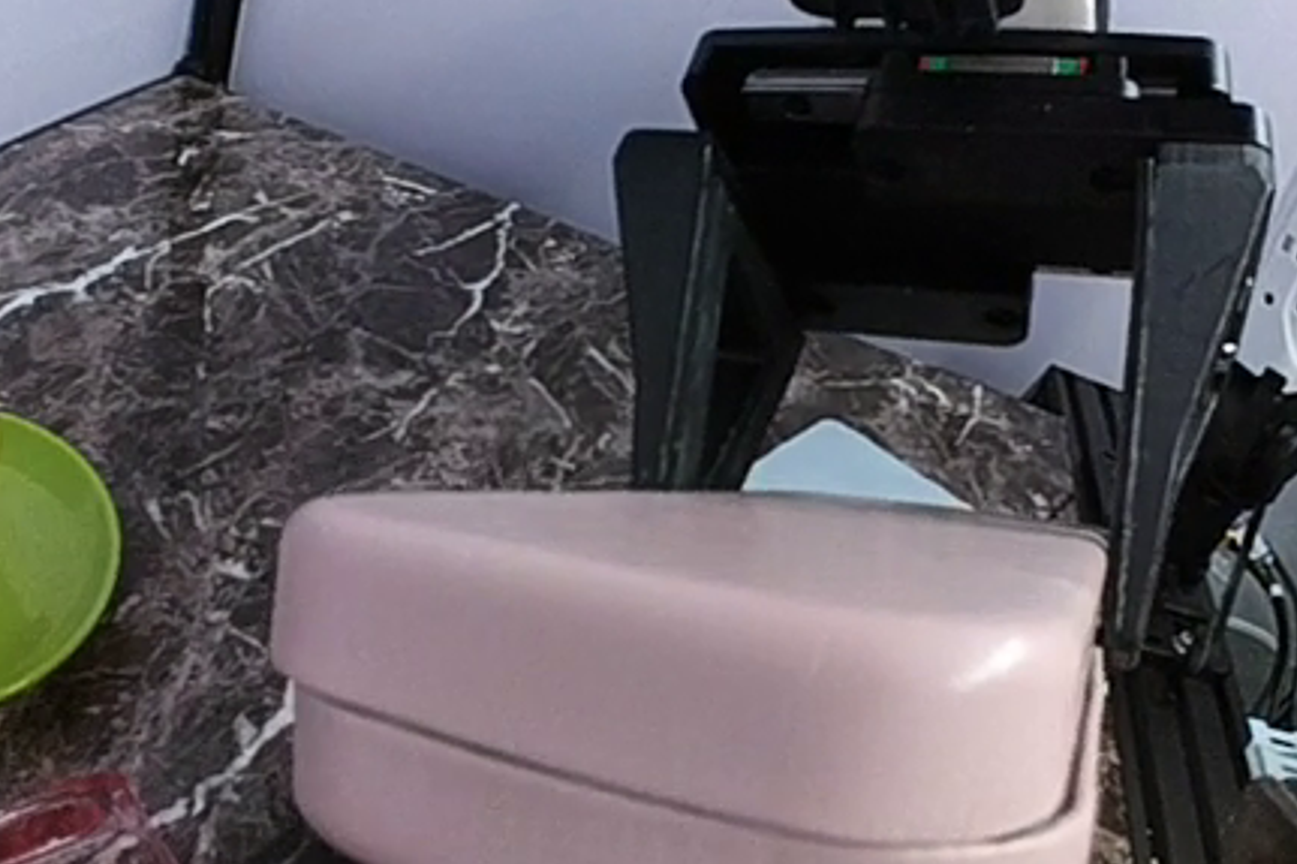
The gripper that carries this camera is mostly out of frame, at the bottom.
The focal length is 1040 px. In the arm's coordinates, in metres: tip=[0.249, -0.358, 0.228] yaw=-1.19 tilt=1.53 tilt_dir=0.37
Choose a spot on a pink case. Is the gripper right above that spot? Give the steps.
Pink case: at (744, 745)
Where the gripper would land: below the image
Error right in the image ≈ -0.018 m
Error up in the image ≈ -0.018 m, after correcting for the viewing angle (in raw pixels, the point is above the landing spot)
Image right, in the arm's axes = (cos(yaw), sin(yaw)) = (cos(-1.19), sin(-1.19)) = (0.372, -0.928)
Image up, in the arm's axes = (-sin(yaw), cos(yaw)) = (0.928, 0.372)
Move = error right × image right + error up × image up = -0.018 × (0.372, -0.928) + (-0.018) × (0.928, 0.372) = (-0.023, 0.010) m
Goal = tip + move = (0.249, -0.358) + (-0.023, 0.010) = (0.226, -0.348) m
Length of the move = √((-0.023)² + 0.010²) = 0.025 m
Lined up (within 0.02 m)? 0.025 ≥ 0.02, so no
